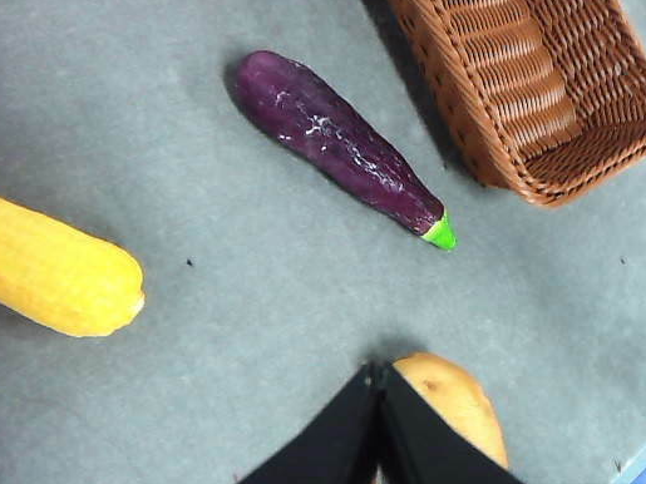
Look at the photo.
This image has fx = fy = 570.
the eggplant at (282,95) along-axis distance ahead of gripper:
209 millimetres.
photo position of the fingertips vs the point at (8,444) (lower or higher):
Higher.
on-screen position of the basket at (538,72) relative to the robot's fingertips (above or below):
Above.
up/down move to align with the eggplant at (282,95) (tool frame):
Up by 50 millimetres.
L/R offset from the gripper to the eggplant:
Left by 51 millimetres.
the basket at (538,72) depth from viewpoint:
463 millimetres.
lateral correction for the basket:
Right by 131 millimetres.
